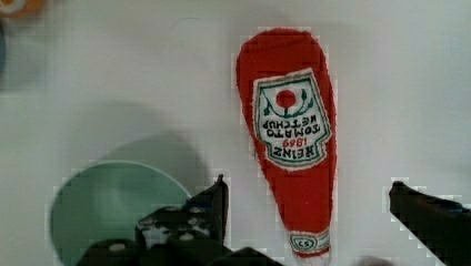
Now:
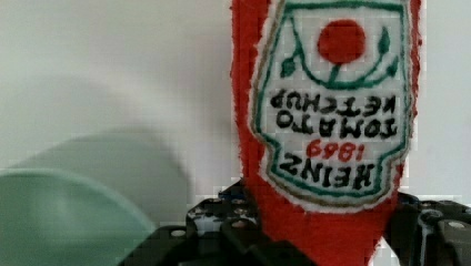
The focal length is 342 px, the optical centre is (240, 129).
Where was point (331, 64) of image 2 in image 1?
[283, 108]
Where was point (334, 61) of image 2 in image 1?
[284, 106]
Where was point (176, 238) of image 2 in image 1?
on the gripper
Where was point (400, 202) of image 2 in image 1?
on the gripper
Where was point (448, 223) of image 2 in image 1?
on the gripper
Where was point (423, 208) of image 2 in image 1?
on the gripper
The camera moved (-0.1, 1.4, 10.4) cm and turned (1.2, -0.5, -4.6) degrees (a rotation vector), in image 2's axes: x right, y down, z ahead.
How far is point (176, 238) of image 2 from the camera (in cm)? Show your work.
In image 1: it moves with the camera, so can't triangulate
Depth ≈ 10.0 cm
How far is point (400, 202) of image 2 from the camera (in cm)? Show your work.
In image 1: it moves with the camera, so can't triangulate
Depth ≈ 13.3 cm
